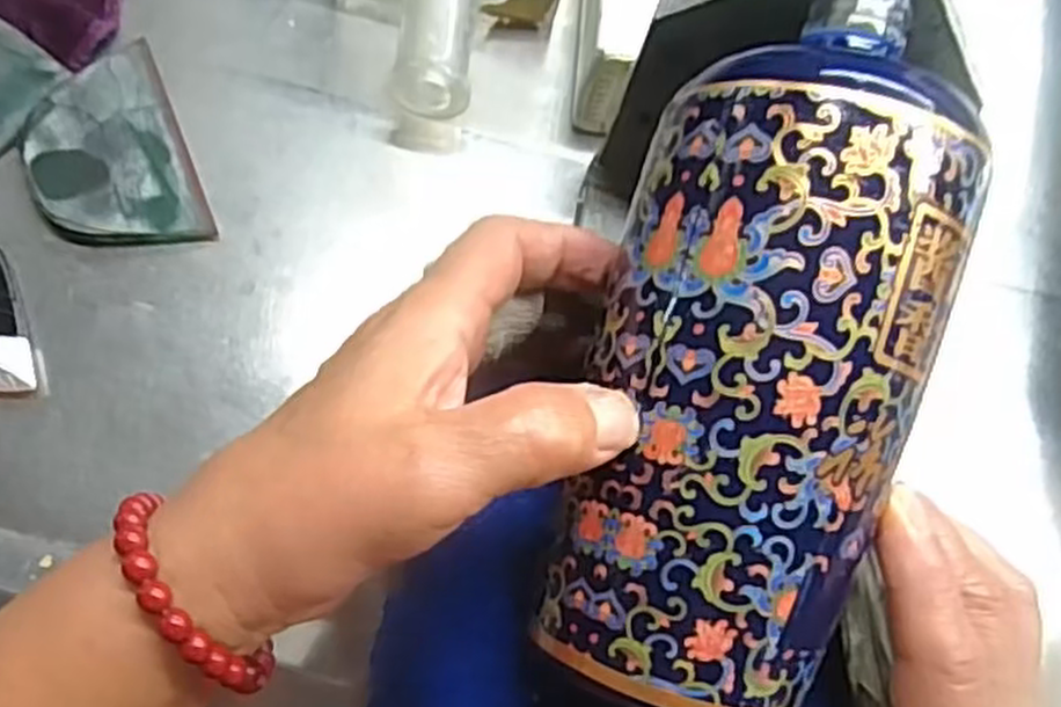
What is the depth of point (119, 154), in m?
0.338
